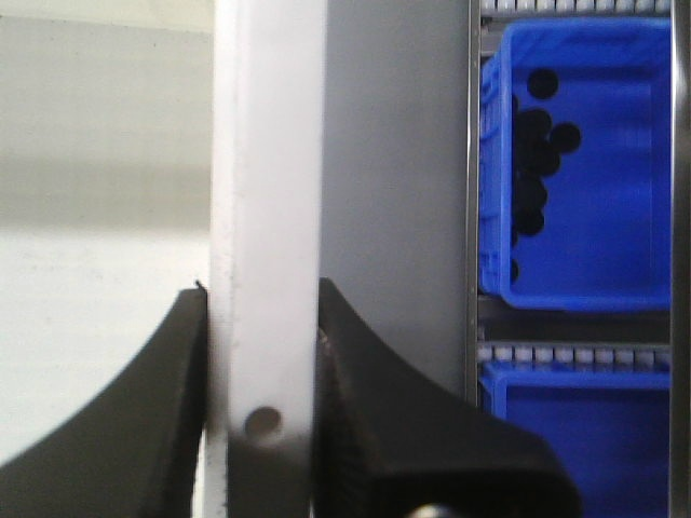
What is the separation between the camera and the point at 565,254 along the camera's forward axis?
0.91 m

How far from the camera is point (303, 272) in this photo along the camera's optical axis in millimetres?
97

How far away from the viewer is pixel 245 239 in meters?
0.09

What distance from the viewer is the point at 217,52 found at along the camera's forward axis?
0.10 m

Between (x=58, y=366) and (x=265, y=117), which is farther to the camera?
(x=58, y=366)

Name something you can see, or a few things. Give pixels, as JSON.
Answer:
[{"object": "metal rail", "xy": [472, 216]}]

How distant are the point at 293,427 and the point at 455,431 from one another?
38 mm

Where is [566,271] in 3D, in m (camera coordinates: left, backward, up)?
(-0.374, -0.910, -0.052)

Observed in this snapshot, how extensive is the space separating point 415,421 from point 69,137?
29.1cm

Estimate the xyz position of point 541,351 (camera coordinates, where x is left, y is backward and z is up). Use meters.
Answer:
(-0.322, -0.882, -0.181)

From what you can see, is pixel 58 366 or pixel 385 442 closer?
pixel 385 442

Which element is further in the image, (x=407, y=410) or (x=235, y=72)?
(x=235, y=72)

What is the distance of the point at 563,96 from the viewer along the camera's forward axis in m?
0.91

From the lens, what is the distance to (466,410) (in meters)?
0.07

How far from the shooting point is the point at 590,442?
2.835 ft

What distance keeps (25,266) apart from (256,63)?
0.25 meters

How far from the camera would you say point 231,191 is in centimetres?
9.4

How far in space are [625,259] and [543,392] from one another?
0.26 metres
